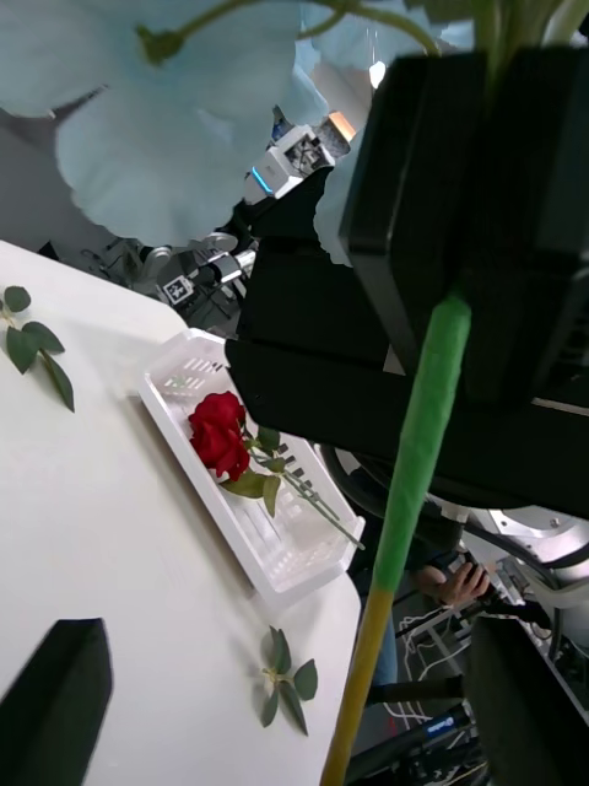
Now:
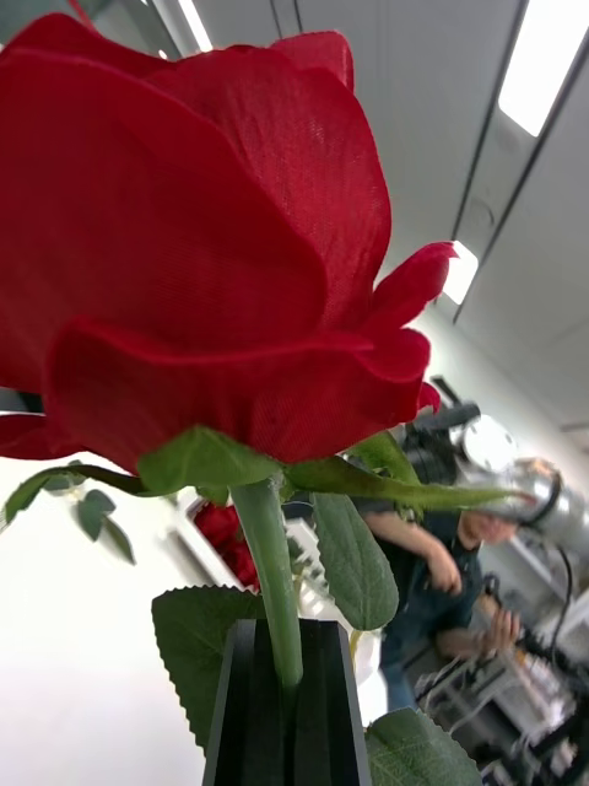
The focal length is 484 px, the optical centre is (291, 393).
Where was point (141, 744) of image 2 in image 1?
[24, 590]
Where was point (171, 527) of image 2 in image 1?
[131, 391]
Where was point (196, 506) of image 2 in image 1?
[165, 371]
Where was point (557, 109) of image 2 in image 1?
out of view
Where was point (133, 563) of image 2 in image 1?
[71, 408]
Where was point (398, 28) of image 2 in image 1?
out of view
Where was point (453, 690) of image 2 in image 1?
[435, 633]
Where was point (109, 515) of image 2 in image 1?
[52, 355]
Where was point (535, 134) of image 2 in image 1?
out of view
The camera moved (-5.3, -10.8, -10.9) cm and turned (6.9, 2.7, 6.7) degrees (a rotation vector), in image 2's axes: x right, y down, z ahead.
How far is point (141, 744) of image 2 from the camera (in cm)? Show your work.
Match in image 1: (24, 590)
Lens distortion: too large to triangulate
Depth ≈ 41.7 cm
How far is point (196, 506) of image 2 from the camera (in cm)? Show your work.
Match in image 1: (165, 371)
Lens distortion: small
Without the rotation = (165, 371) rotated by (-6.9, -2.7, -6.7) degrees = (142, 446)
Parallax in y = 446 - 506 = -60 px
Pixels from centre = 446 - 393 = 53 px
Depth = (focal length * move down - pixels from centre * move ahead) / parallax = (484 * (-10.8) - 53 * (-10.9)) / (-60) = (-5227.2 - (-577.7)) / (-60) = -4649.5 / (-60) = 77.5 cm
